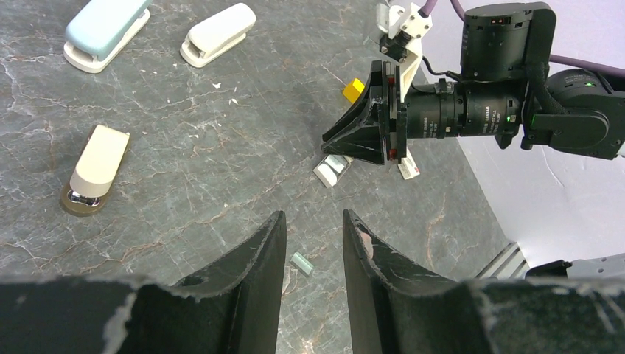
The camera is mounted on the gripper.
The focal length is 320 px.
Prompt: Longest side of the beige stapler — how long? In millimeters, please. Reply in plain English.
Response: About 66 mm, I think.

